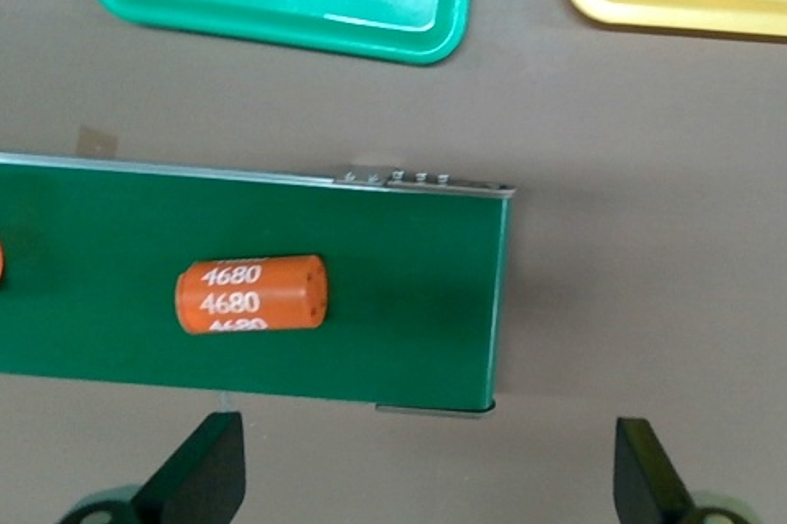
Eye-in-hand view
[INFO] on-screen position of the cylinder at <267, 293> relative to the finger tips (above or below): above
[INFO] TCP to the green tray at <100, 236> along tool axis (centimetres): 25.2
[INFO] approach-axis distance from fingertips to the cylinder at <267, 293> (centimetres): 21.5
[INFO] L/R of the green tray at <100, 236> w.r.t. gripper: left
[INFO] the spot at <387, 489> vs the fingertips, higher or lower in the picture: lower
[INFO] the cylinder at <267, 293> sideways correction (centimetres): 11.3 left
